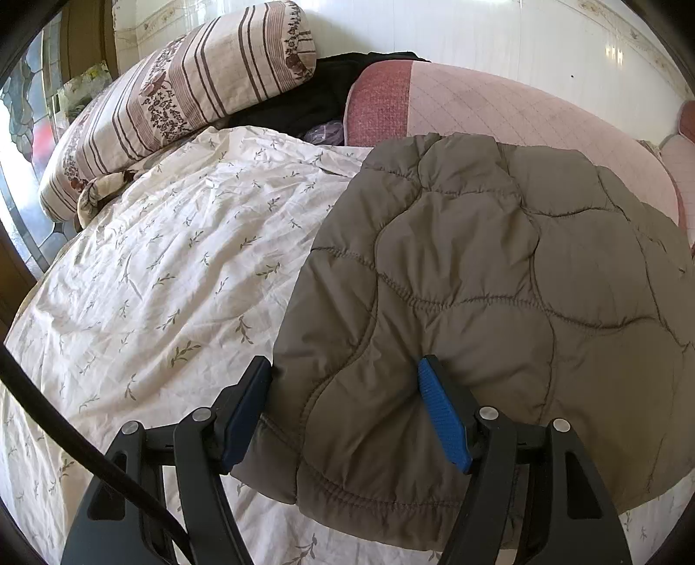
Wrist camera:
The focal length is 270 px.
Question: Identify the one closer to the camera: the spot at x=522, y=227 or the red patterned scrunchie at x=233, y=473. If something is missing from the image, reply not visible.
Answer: not visible

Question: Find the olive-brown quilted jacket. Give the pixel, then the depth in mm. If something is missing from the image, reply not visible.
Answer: x=487, y=283, 127 mm

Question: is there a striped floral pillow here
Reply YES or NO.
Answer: YES

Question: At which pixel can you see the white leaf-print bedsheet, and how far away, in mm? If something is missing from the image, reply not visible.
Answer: x=165, y=269, 239 mm

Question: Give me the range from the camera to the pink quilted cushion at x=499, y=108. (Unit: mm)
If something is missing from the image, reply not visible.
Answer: 273 mm

